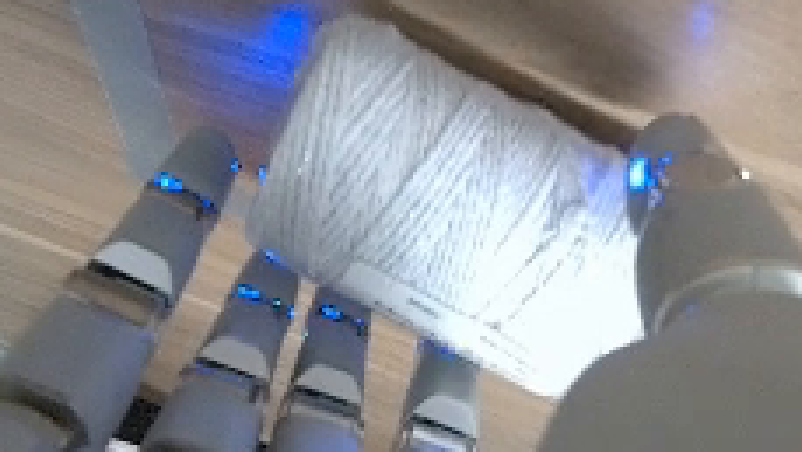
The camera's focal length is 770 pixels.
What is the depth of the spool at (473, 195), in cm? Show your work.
Actual size ≈ 4.5 cm
Opposite edges: (406, 325), (521, 104)
Size in pixels = sqrt((521 - 406)^2 + (325 - 104)^2) = 249 px
Depth = focal length * actual size / size in pixels = 770 * 4.5 / 249 = 13.9 cm
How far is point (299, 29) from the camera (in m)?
0.173
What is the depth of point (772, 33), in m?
0.138
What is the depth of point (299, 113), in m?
0.137
